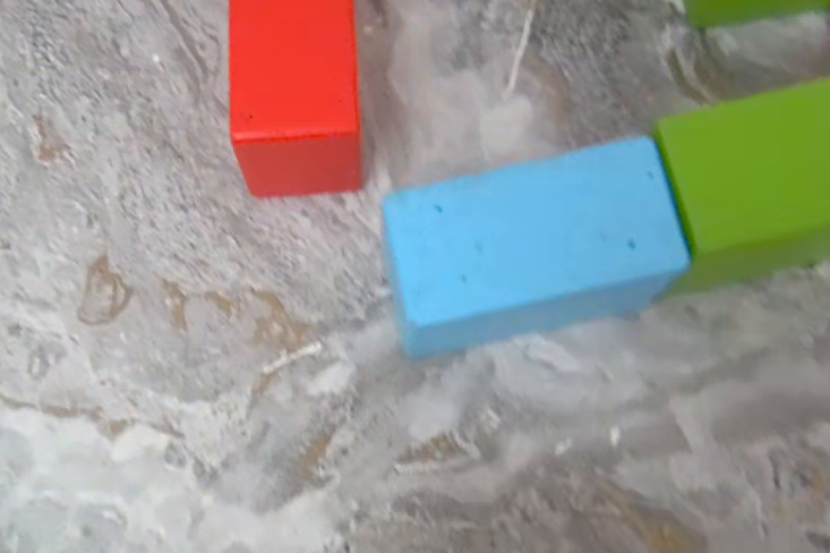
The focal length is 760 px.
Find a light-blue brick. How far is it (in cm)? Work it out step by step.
Position in the image: (552, 243)
Edge pixels: (392, 277), (677, 215)
Span in the image = √((677 - 392)² + (277 - 215)²) = 292 px
Physical span ≈ 5.9 cm
Distance from the camera = focal length · physical span / span in the image = 760 · 5.9 / 292 = 15.4 cm
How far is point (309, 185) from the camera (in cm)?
18.3
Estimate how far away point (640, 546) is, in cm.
16.7
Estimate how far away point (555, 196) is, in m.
0.156
